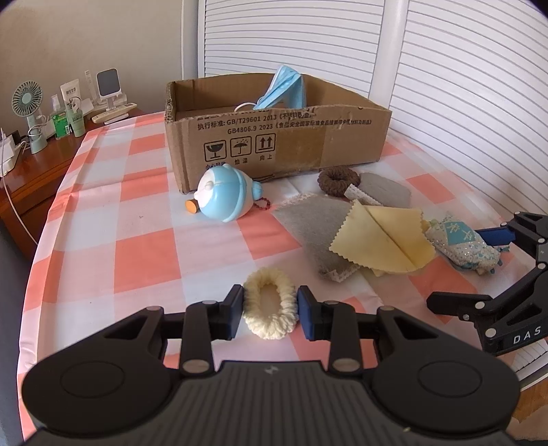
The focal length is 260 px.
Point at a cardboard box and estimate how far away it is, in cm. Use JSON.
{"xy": [274, 137], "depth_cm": 23.5}
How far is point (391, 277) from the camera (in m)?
0.18
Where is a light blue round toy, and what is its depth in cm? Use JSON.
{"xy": [223, 196], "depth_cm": 19.2}
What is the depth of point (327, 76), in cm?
55.6
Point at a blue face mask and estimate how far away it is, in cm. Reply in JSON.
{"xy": [284, 89], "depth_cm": 31.9}
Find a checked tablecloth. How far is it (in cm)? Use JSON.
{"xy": [137, 213], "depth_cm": 22.3}
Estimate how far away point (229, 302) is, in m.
0.12
